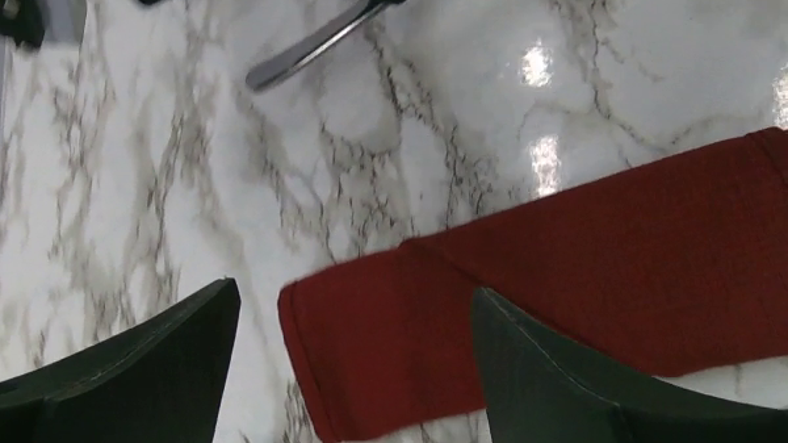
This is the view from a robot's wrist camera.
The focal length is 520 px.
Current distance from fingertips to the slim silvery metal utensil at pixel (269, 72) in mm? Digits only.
237
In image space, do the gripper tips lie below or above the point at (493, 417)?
above
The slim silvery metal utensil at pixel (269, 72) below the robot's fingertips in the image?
no
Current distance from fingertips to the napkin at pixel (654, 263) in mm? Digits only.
132
